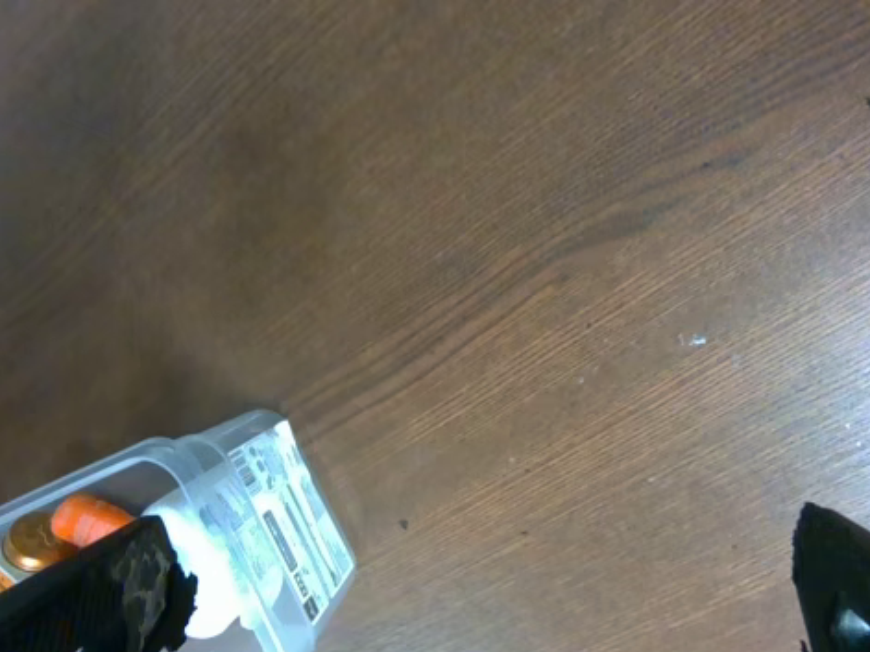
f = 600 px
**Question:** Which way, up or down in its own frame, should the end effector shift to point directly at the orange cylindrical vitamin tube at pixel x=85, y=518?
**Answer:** down

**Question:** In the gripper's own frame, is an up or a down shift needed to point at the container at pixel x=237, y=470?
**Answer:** down

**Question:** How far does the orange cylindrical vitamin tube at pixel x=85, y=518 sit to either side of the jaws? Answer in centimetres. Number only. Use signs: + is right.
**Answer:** -22.0

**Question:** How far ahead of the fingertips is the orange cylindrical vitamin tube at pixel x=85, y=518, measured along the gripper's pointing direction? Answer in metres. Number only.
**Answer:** 0.196

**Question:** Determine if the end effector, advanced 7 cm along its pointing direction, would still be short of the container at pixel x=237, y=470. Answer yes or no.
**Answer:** yes

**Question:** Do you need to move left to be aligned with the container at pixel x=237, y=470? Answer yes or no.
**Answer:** yes

